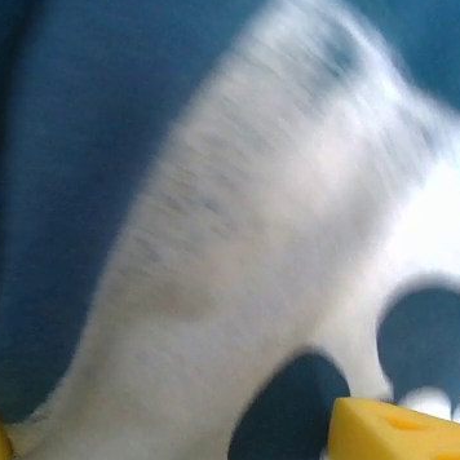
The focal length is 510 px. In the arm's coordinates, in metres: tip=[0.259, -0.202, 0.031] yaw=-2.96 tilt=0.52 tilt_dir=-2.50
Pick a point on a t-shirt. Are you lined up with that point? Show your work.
T-shirt: at (80, 78)
Where the gripper would land: (166, 426)
Gap right in the image ≈ -0.012 m
Gap up in the image ≈ 0.061 m
Image right, in the arm's axes = (cos(yaw), sin(yaw)) = (cos(-2.96), sin(-2.96)) = (-0.984, -0.181)
Image up, in the arm's axes = (-sin(yaw), cos(yaw)) = (0.181, -0.984)
Move = gap right × image right + gap up × image up = -0.012 × (-0.984, -0.181) + 0.061 × (0.181, -0.984) = (0.023, -0.058) m
New position = tip + move = (0.259, -0.202) + (0.023, -0.058) = (0.282, -0.260) m
Length of the move = √(0.023² + (-0.058)²) = 0.062 m
Lined up (within 0.02 m)? 0.062 ≥ 0.02, so no
